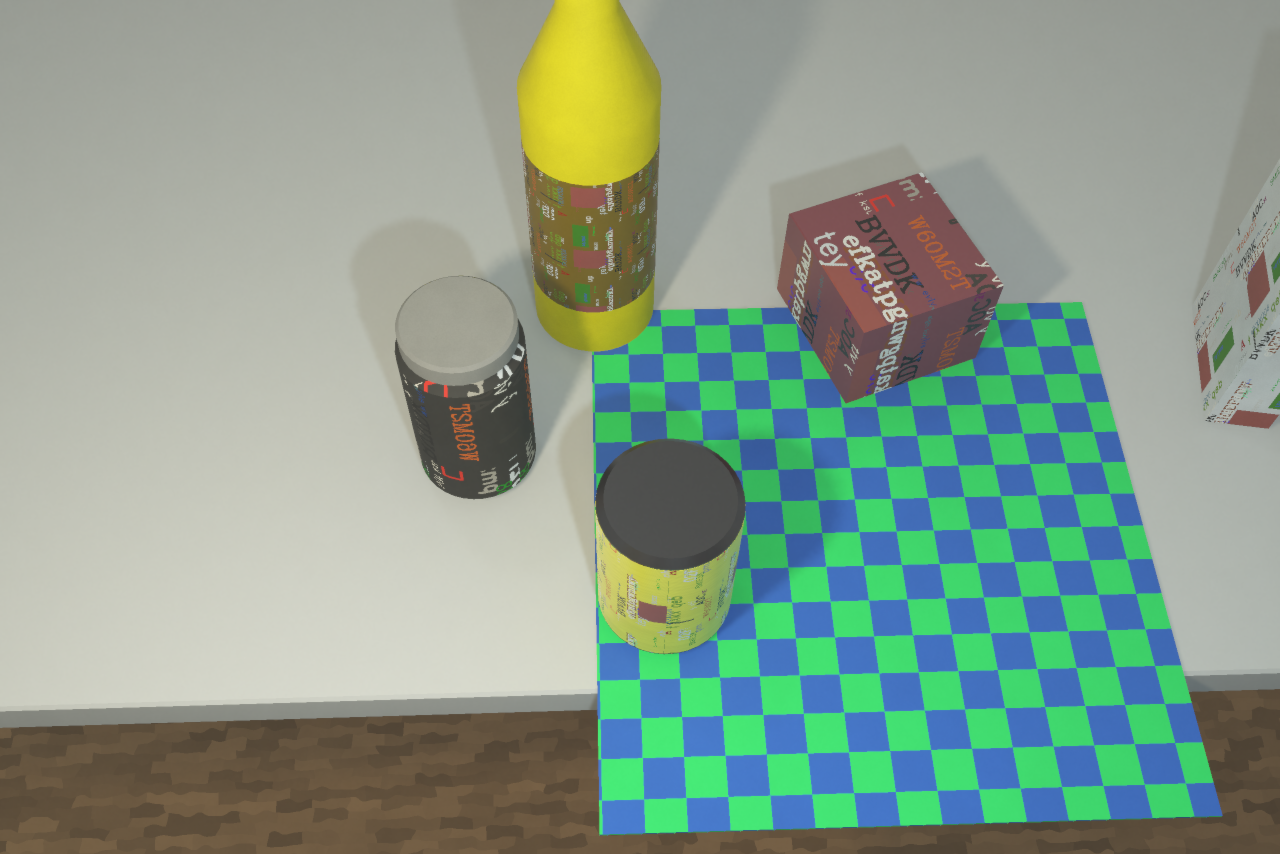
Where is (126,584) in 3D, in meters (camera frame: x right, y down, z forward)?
(-0.288, 0.088, 0.732)

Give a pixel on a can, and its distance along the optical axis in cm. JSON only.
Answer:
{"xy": [667, 544], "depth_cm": 62.5}

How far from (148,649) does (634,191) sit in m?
0.36

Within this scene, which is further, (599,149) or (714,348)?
(714,348)

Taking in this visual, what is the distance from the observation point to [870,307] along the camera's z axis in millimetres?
750

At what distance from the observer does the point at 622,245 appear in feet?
2.44

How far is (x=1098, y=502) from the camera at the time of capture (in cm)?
76.7

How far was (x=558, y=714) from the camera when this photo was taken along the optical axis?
1649 mm

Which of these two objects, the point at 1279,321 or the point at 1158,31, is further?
the point at 1158,31

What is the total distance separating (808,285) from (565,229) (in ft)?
0.53

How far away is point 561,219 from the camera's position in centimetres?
72.3

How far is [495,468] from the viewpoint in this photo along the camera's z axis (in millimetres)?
735

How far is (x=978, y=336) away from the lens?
80.0cm

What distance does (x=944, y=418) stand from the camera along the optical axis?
797 millimetres

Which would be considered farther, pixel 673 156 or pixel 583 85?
pixel 673 156

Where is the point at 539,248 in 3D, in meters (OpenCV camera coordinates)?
(-0.059, -0.104, 0.761)

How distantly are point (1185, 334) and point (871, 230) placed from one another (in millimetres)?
226

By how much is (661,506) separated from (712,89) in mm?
428
